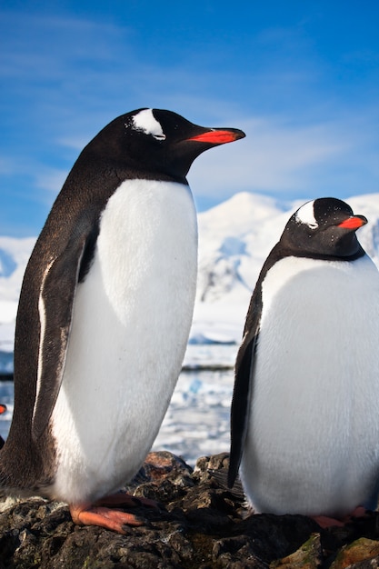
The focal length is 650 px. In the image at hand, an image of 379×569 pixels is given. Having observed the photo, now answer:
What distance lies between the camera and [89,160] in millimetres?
2201

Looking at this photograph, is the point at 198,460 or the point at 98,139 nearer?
the point at 98,139

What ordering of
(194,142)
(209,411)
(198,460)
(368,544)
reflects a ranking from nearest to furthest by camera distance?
1. (368,544)
2. (194,142)
3. (198,460)
4. (209,411)

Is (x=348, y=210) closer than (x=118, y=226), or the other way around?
(x=118, y=226)

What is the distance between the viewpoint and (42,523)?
211cm

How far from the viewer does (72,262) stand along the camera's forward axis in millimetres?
1976

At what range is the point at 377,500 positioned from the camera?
2.50 m

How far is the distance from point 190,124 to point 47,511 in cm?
140

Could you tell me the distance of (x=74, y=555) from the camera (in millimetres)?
1916

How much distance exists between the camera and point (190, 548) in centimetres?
194

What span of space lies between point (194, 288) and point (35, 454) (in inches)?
29.7

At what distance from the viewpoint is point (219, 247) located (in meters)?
64.2

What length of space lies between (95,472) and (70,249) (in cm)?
71

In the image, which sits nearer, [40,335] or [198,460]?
[40,335]

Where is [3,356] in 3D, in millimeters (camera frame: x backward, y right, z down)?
(-15695, -4474, 1735)

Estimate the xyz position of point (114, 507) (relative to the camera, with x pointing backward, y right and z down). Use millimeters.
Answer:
(-2191, -250, 748)

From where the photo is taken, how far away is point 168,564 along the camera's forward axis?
6.03ft

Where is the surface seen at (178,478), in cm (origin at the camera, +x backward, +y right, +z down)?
(-286, -5, 85)

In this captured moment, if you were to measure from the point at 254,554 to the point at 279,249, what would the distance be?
3.79 ft

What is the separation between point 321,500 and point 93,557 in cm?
91

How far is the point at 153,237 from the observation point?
2.07 metres

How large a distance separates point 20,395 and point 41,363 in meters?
0.27

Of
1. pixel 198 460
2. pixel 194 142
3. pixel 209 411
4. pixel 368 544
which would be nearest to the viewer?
pixel 368 544
